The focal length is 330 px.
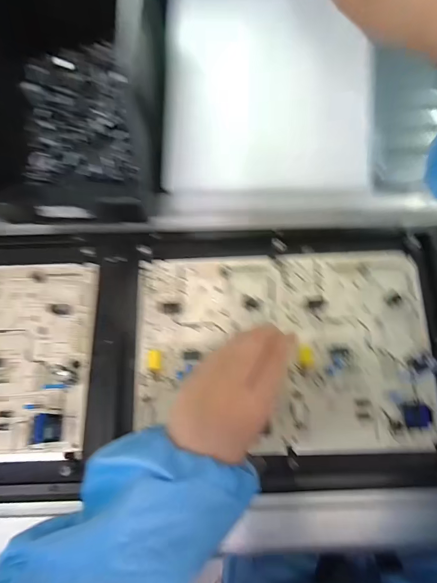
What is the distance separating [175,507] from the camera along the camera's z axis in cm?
18.4

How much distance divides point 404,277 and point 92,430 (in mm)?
349

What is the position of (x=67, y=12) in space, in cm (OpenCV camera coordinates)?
(-16.9, -30.7, 46.4)

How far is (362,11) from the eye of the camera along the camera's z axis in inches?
9.98

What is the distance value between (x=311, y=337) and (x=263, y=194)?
0.169 m

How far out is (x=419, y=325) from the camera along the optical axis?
315 millimetres

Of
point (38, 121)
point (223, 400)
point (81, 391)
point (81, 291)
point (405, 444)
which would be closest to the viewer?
point (223, 400)

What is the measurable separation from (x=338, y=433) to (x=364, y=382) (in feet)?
0.183

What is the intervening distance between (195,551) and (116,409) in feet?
0.484

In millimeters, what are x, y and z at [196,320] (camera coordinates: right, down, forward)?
(-21, 34, 338)

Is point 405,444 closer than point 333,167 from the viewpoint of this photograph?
Yes

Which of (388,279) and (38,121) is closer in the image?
(388,279)

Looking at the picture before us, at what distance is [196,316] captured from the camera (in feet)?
1.117

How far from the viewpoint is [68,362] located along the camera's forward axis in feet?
1.071

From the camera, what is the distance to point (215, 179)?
1.270 feet

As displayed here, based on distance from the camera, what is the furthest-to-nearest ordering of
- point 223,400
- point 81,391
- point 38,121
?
point 38,121 → point 81,391 → point 223,400

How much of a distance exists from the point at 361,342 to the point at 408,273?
92 mm

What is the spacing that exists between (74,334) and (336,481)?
0.360m

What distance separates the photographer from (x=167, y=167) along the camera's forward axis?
1.234 feet

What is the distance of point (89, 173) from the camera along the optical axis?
39.9 centimetres

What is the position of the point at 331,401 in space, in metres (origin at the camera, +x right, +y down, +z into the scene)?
(0.110, 0.107, 0.294)

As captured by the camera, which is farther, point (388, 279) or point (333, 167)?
point (333, 167)

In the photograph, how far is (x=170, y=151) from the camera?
1.245 ft
